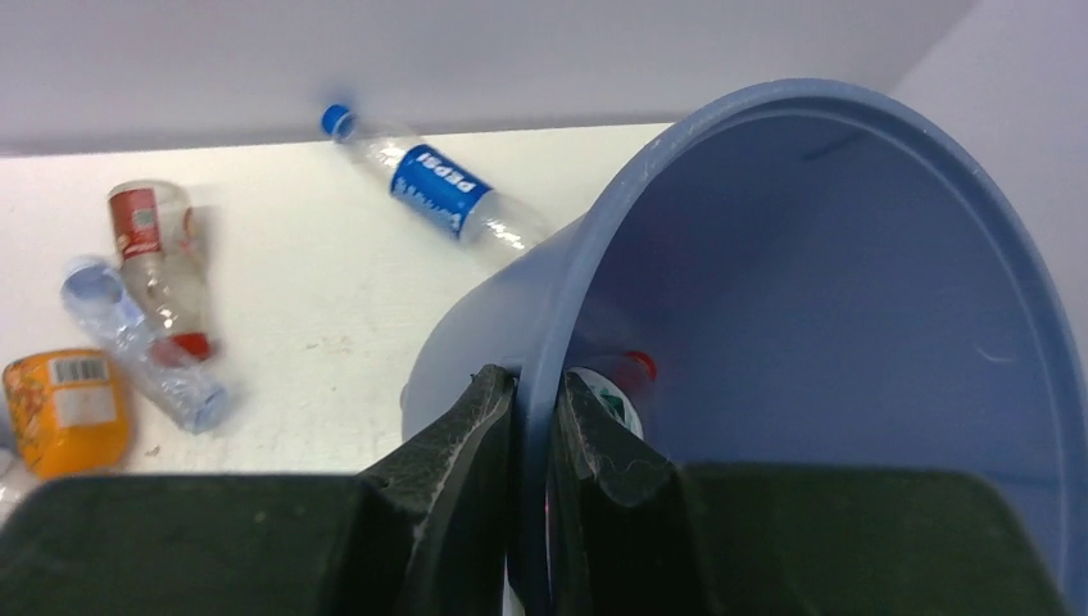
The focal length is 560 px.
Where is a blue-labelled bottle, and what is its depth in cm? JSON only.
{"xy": [485, 218], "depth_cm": 46.7}
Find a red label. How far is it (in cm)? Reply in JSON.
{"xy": [134, 211], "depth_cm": 42.9}
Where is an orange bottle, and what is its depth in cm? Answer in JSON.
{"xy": [62, 384], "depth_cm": 39.1}
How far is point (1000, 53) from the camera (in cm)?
45.7
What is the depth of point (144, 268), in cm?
42.6
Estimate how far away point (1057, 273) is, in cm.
42.5
